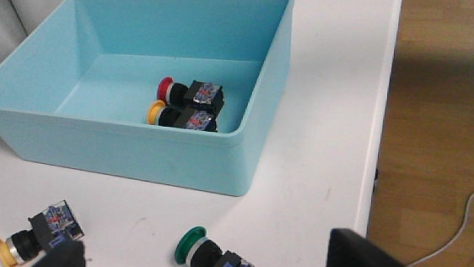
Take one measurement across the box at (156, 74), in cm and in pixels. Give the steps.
Real span ≈ 31.3 cm
Endpoints: (15, 50), (280, 96)
Span in pixels = √((280 − 15)² + (96 − 50)²) = 269 px
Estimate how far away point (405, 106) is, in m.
1.43
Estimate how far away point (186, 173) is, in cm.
40.6
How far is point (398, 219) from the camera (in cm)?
115.2
